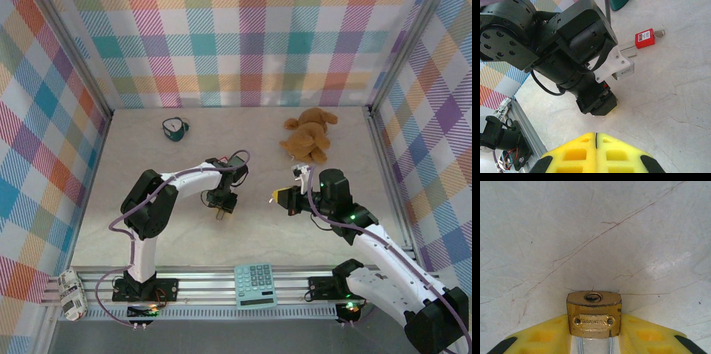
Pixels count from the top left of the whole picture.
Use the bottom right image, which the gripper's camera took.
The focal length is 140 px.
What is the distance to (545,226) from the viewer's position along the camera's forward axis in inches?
2.67

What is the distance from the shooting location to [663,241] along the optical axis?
0.069 metres

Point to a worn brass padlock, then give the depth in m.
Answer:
(593, 305), 0.072 m

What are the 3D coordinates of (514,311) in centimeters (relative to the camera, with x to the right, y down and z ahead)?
(-5.1, 2.8, 9.1)

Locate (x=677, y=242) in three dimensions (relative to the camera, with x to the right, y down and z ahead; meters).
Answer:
(0.042, -0.013, 0.070)

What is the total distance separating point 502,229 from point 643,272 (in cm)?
7.6

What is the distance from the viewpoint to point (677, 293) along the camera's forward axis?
8.3cm

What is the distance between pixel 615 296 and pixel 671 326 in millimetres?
49

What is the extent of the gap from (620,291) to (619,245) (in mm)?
28

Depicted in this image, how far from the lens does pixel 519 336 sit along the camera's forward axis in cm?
6.3

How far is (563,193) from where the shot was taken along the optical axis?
0.202 ft

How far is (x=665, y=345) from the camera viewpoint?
57 mm

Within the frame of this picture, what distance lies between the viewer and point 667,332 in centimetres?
6.6

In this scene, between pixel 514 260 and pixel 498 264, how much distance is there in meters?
0.010

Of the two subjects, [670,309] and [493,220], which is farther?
[670,309]

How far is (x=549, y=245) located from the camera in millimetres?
72

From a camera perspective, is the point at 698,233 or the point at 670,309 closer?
the point at 698,233
